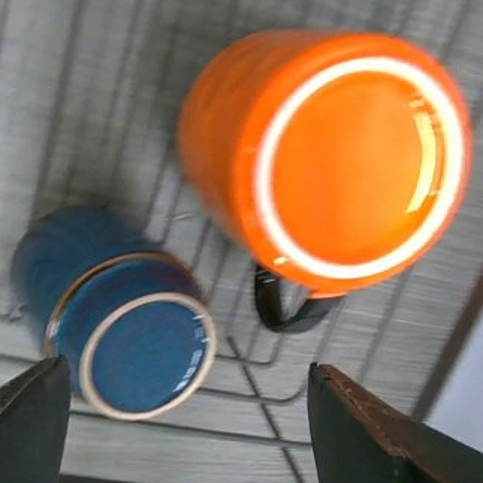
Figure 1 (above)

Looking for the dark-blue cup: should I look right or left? Left
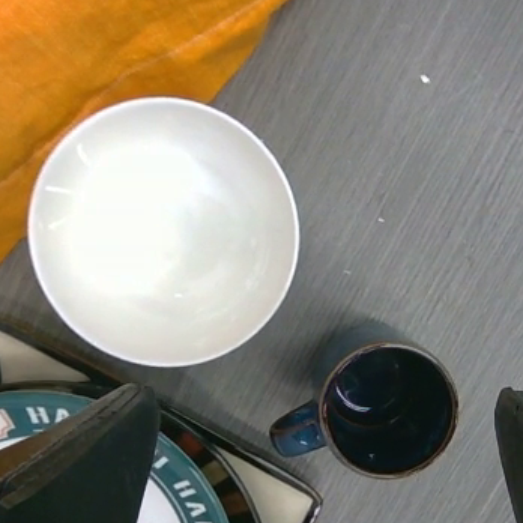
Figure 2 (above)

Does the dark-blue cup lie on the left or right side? Right
